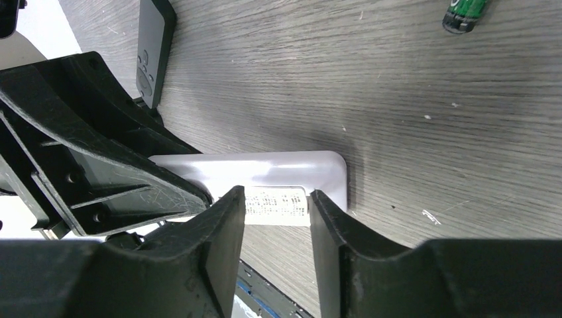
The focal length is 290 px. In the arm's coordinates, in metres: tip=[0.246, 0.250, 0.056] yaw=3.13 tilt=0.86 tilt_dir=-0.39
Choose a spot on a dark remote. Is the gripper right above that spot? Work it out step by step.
Dark remote: at (157, 19)
Spot straight below the gripper: (290, 184)
Offset right in the image ≈ -0.173 m
Offset up in the image ≈ 0.062 m
Image right, in the arm's axes = (cos(yaw), sin(yaw)) = (cos(3.13), sin(3.13)) = (-1.000, 0.012)
Image up, in the arm's axes = (-sin(yaw), cos(yaw)) = (-0.012, -1.000)
Move = offset right * image right + offset up * image up = -0.173 * (-1.000, 0.012) + 0.062 * (-0.012, -1.000) = (0.172, -0.064) m
Goal = tip + move = (0.246, 0.250) + (0.172, -0.064) = (0.418, 0.186) m
Distance to move = sqrt(0.172^2 + (-0.064)^2) = 0.184 m
Lined up (within 0.02 m)? 0.184 >= 0.02, so no
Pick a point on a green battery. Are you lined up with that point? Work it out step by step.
Green battery: at (463, 14)
Spot straight below the gripper: (290, 184)
Offset right in the image ≈ 0.051 m
Offset up in the image ≈ 0.086 m
Image right, in the arm's axes = (cos(yaw), sin(yaw)) = (cos(3.13), sin(3.13)) = (-1.000, 0.012)
Image up, in the arm's axes = (-sin(yaw), cos(yaw)) = (-0.012, -1.000)
Move = offset right * image right + offset up * image up = 0.051 * (-1.000, 0.012) + 0.086 * (-0.012, -1.000) = (-0.052, -0.085) m
Goal = tip + move = (0.246, 0.250) + (-0.052, -0.085) = (0.194, 0.165) m
Distance to move = sqrt((-0.052)^2 + (-0.085)^2) = 0.100 m
Lined up (within 0.02 m)? 0.100 >= 0.02, so no
